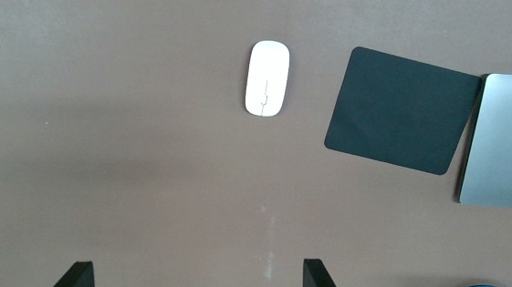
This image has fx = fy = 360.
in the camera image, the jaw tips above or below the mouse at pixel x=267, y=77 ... Below.
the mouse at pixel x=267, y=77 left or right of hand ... Right.
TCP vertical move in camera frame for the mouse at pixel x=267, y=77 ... Up.
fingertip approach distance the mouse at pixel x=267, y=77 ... 0.371 m.
